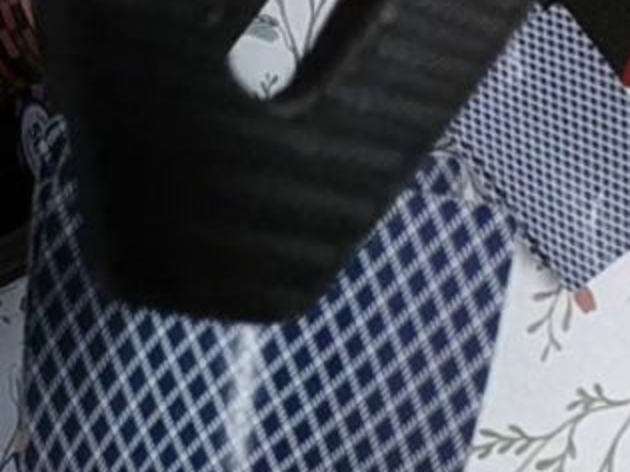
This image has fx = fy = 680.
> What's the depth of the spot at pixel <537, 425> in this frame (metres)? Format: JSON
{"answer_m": 0.206}
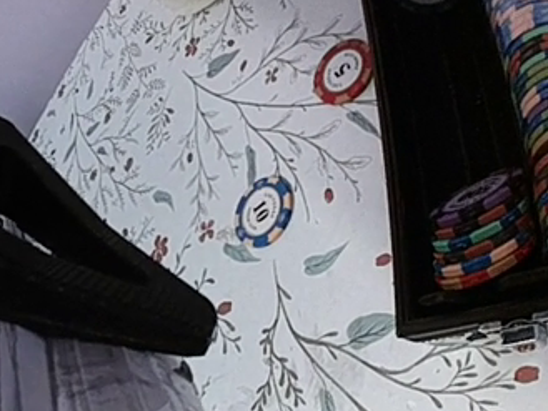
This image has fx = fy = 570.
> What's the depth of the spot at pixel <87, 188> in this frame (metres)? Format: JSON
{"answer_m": 0.473}
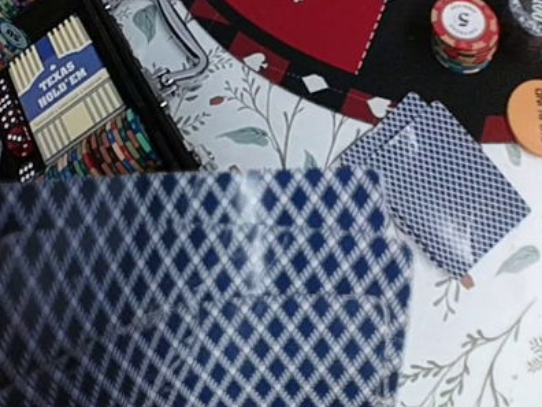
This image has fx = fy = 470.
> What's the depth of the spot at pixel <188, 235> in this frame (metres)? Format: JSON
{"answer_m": 0.054}
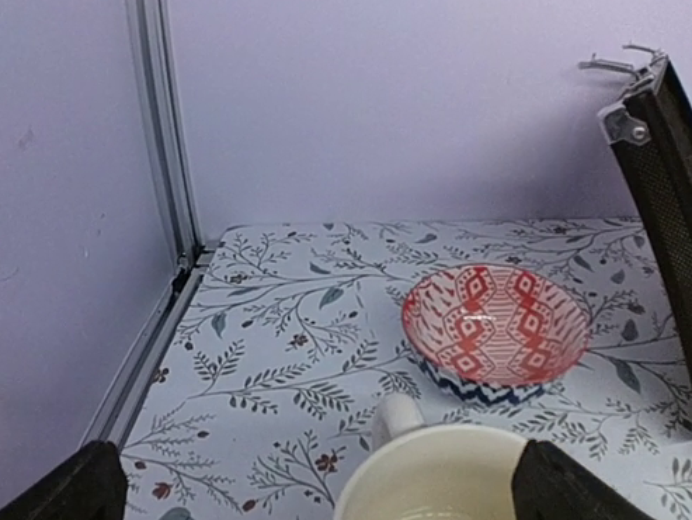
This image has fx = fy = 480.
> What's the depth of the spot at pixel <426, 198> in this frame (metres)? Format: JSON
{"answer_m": 0.506}
